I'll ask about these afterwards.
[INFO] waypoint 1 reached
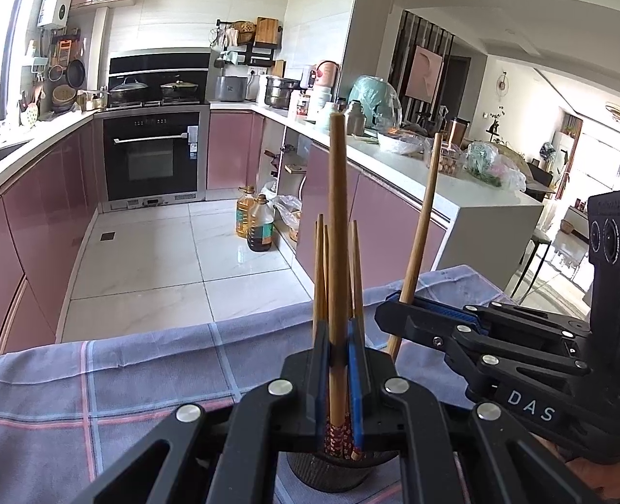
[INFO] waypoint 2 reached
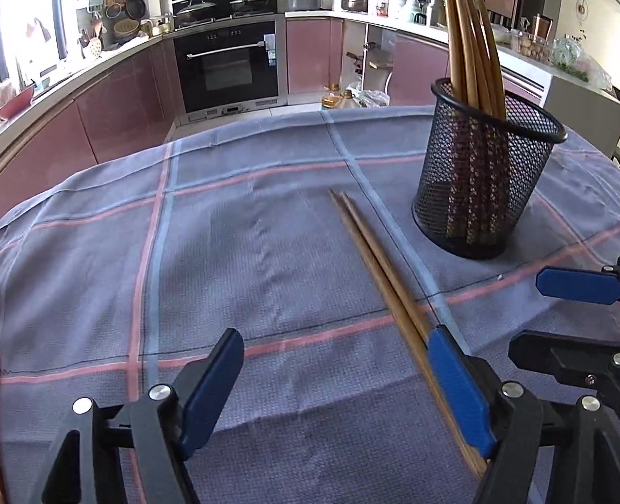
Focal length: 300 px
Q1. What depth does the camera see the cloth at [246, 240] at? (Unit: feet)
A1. about 0.6ft

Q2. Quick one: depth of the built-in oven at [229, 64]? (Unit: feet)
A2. about 6.0ft

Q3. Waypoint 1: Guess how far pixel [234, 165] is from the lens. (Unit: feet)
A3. about 7.4ft

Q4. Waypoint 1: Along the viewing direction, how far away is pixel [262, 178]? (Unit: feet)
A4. about 6.7ft

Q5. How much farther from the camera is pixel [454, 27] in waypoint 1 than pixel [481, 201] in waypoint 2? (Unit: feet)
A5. 8.4ft

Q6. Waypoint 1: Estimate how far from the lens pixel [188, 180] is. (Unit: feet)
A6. about 7.1ft

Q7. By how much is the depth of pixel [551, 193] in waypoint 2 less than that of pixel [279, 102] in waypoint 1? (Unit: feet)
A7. 5.4ft

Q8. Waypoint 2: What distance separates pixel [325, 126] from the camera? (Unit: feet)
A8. about 0.9ft

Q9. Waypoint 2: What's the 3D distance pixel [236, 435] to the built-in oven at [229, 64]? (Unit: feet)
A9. about 7.7ft

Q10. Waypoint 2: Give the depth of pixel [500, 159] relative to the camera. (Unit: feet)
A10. about 0.4ft

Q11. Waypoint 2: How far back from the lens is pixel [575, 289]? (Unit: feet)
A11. about 0.4ft

